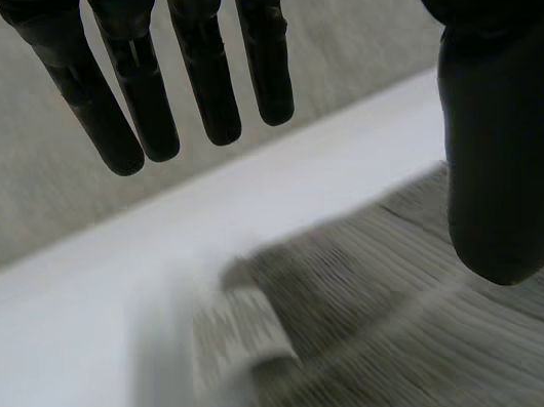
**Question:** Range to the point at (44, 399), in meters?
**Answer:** 0.204 m

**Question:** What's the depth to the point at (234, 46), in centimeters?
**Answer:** 52.0 cm

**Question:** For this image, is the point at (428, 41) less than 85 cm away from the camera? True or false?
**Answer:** true

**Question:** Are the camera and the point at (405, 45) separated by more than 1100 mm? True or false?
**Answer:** false

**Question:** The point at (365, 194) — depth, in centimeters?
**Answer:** 29.1 cm

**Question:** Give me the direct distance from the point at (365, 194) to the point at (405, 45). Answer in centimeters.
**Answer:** 40.8 cm

